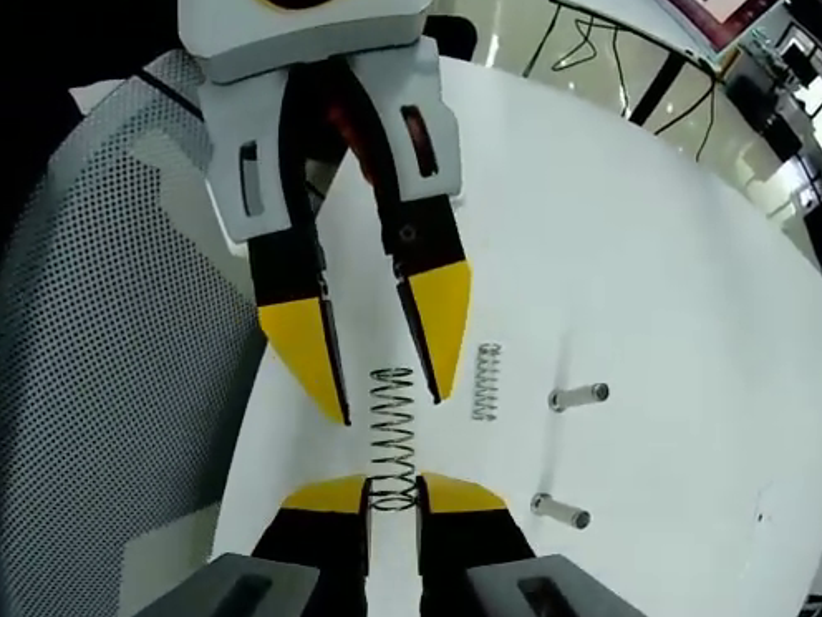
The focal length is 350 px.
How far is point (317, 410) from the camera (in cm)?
22.8
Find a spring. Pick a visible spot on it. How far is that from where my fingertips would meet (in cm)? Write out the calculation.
Where the fingertips would meet: at (391, 486), depth: about 12.5 cm
Spring: at (488, 362), depth: about 23.8 cm
Forward = object depth - fingertip depth = 23.8 - 12.5 = 11.3 cm
Right of the fingertips: about 7.1 cm
Down from the fingertips: about -3.6 cm
Distance = sqrt(forward^2 + right^2 + down^2) = sqrt(11.3^2 + 7.1^2 + (-3.6)^2) = 13.8 cm
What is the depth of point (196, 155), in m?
0.182
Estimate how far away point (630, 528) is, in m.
0.196
